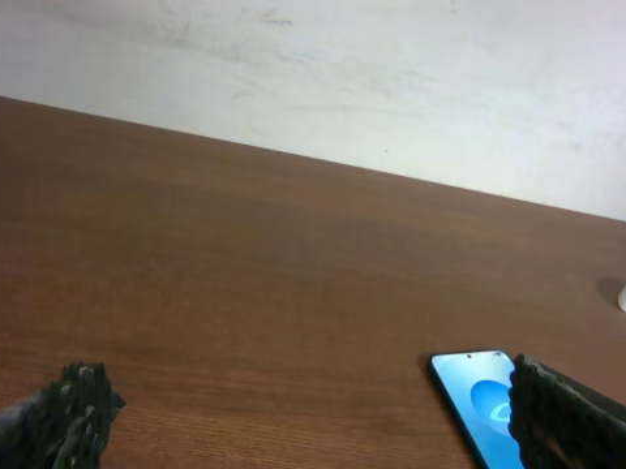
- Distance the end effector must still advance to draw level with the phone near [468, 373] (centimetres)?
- ~17.4 centimetres
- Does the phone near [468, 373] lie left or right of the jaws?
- right
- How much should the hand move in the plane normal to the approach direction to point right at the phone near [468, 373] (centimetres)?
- right 11.8 centimetres, down 16.6 centimetres
